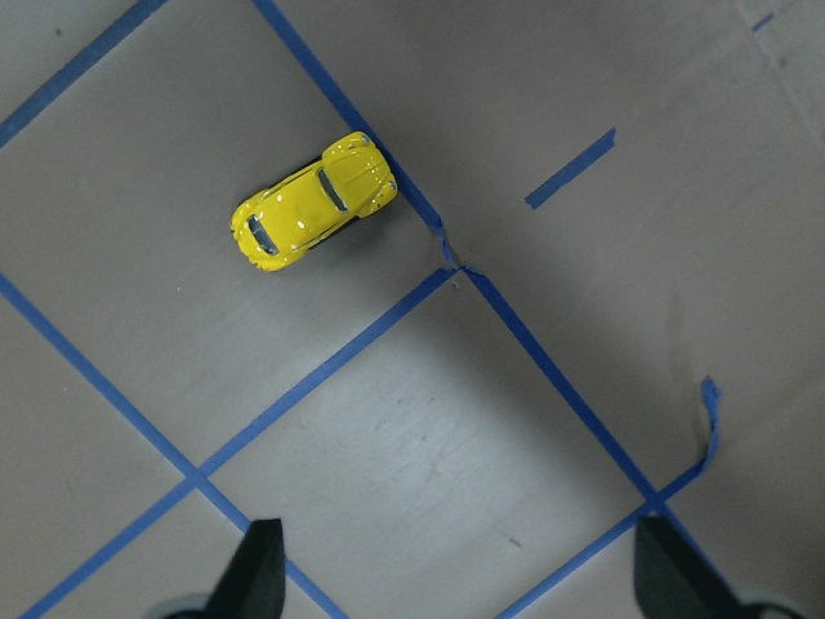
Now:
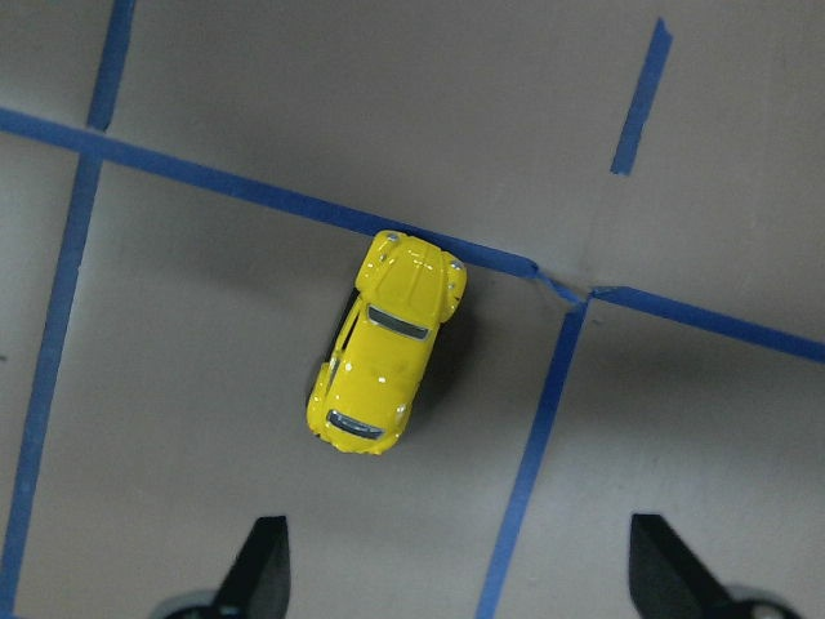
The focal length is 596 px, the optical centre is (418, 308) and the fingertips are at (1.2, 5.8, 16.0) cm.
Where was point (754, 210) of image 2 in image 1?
[593, 285]
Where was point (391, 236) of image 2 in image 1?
[364, 138]
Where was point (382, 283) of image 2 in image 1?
[339, 161]
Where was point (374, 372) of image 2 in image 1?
[297, 209]
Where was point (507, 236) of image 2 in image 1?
[435, 193]
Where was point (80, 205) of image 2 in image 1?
out of view
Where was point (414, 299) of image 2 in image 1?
[351, 185]
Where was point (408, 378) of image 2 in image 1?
[316, 229]
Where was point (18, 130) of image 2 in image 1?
out of view
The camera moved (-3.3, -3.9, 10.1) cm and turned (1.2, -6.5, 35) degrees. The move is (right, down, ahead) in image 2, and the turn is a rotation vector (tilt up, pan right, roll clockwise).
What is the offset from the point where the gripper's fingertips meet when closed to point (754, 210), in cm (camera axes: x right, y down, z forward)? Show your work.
Match in image 1: (593, 285)
Lens distortion: small
Corrected for the turn = (593, 285) rotated by (-1.2, 6.5, -35) degrees = (621, 176)
Parallax in x = 621 - 754 = -133 px
Pixels from centre = 621 - 418 = 203 px
Depth = (focal length * move right - pixels from centre * move ahead) / parallax = (596 * (-3.3) - 203 * 10.1) / (-133) = (-1966.8 - 2050.3) / (-133) = -4017.1 / (-133) = 30.2 cm
Right of the camera = (x - centre x) * depth / focal length = (754 - 418) * 30.2 / 596 = 17.0 cm
Down from the camera = (y - centre y) * depth / focal length = (210 - 308) * 30.2 / 596 = -5.0 cm
From the fingertips = (right, down, depth) - fingertips = (17.0, -5.0, 30.2) - (1.2, 5.8, 16.0) = (15.8, -10.8, 14.2) cm
Between the fingers? no
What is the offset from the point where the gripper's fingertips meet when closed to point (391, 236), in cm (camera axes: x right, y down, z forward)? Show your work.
Match in image 1: (364, 138)
Lens distortion: small
Corrected for the turn = (364, 138) rotated by (-1.2, 6.5, -35) degrees = (345, 193)
Parallax in x = 345 - 391 = -46 px
Pixels from centre = 345 - 418 = -73 px
Depth = (focal length * move right - pixels from centre * move ahead) / parallax = (596 * (-3.3) - (-73) * 10.1) / (-46) = (-1966.8 - (-737.3)) / (-46) = -1229.5 / (-46) = 26.7 cm
Right of the camera = (x - centre x) * depth / focal length = (391 - 418) * 26.7 / 596 = -1.2 cm
Down from the camera = (y - centre y) * depth / focal length = (236 - 308) * 26.7 / 596 = -3.2 cm
From the fingertips = (right, down, depth) - fingertips = (-1.2, -3.2, 26.7) - (1.2, 5.8, 16.0) = (-2.4, -9.0, 10.7) cm
Between the fingers? no
